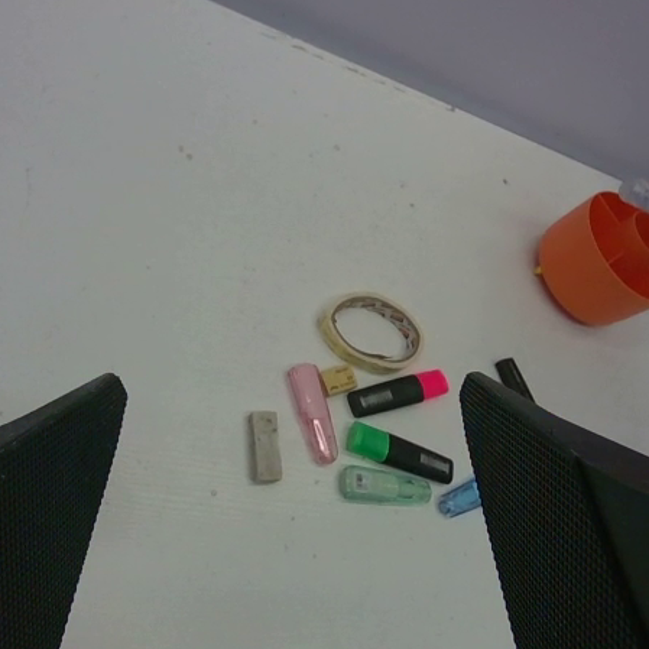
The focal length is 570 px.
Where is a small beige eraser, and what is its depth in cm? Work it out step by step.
Position in the image: (265, 427)
Endpoints: (263, 413), (268, 482)
Size in the image = sqrt((268 - 263)^2 + (482 - 413)^2) = 69 px
Physical size ≈ 5.3 cm
Distance = focal length * physical size / size in the image = 570 * 5.3 / 69 = 43.8 cm
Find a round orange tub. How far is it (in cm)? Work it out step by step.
Position in the image: (607, 268)
Endpoints: (583, 205), (630, 315)
Size in the image = sqrt((630 - 583)^2 + (315 - 205)^2) = 120 px
Physical size ≈ 13.7 cm
Distance = focal length * physical size / size in the image = 570 * 13.7 / 120 = 65.1 cm
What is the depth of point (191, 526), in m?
0.394
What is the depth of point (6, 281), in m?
0.409
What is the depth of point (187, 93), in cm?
56.8
